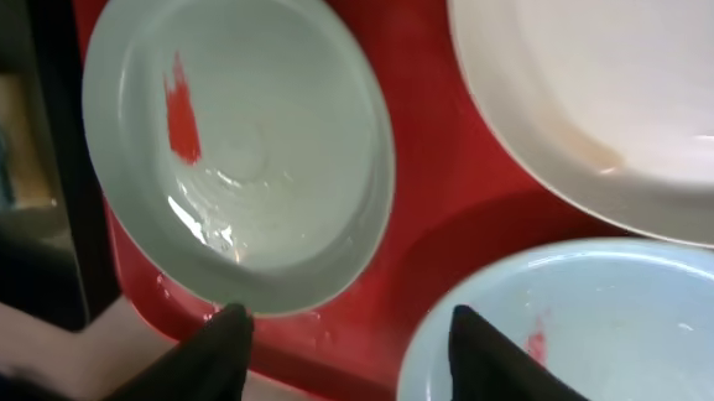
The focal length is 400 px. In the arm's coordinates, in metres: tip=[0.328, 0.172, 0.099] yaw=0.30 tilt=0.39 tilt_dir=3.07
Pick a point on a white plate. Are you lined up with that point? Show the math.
White plate: at (598, 79)
Going straight down, the gripper lands at: (428, 189)
Error right in the picture ≈ 0.061 m
Error up in the picture ≈ 0.053 m
Picture right, in the arm's axes = (cos(yaw), sin(yaw)) = (cos(0.30), sin(0.30)) = (0.955, 0.296)
Picture up, in the arm's axes = (-sin(yaw), cos(yaw)) = (-0.296, 0.955)
Move = error right × picture right + error up × picture up = 0.061 × (0.955, 0.296) + 0.053 × (-0.296, 0.955) = (0.043, 0.069) m
New position = tip + move = (0.328, 0.172) + (0.043, 0.069) = (0.371, 0.241) m
Distance to move = √(0.043² + 0.069²) = 0.081 m
Lined up (within 0.02 m)? 0.081 ≥ 0.02, so no
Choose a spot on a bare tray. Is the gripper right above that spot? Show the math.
Bare tray: at (451, 214)
Going straight down, the gripper lands at: (428, 189)
Error right in the picture ≈ 0.011 m
Error up in the picture ≈ -0.011 m
Picture right, in the arm's axes = (cos(yaw), sin(yaw)) = (cos(0.30), sin(0.30)) = (0.955, 0.296)
Picture up, in the arm's axes = (-sin(yaw), cos(yaw)) = (-0.296, 0.955)
Move = error right × picture right + error up × picture up = 0.011 × (0.955, 0.296) + (-0.011) × (-0.296, 0.955) = (0.014, -0.007) m
New position = tip + move = (0.328, 0.172) + (0.014, -0.007) = (0.342, 0.165) m
Distance to move = √(0.014² + (-0.007)²) = 0.016 m
Lined up (within 0.02 m)? 0.016 < 0.02, so yes
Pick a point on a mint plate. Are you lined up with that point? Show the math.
Mint plate: at (251, 129)
Going straight down, the gripper lands at: (428, 189)
Error right in the picture ≈ -0.097 m
Error up in the picture ≈ 0.023 m
Picture right, in the arm's axes = (cos(yaw), sin(yaw)) = (cos(0.30), sin(0.30)) = (0.955, 0.296)
Picture up, in the arm's axes = (-sin(yaw), cos(yaw)) = (-0.296, 0.955)
Move = error right × picture right + error up × picture up = -0.097 × (0.955, 0.296) + 0.023 × (-0.296, 0.955) = (-0.099, -0.007) m
New position = tip + move = (0.328, 0.172) + (-0.099, -0.007) = (0.229, 0.165) m
Distance to move = √((-0.099)² + (-0.007)²) = 0.099 m
Lined up (within 0.02 m)? 0.099 ≥ 0.02, so no
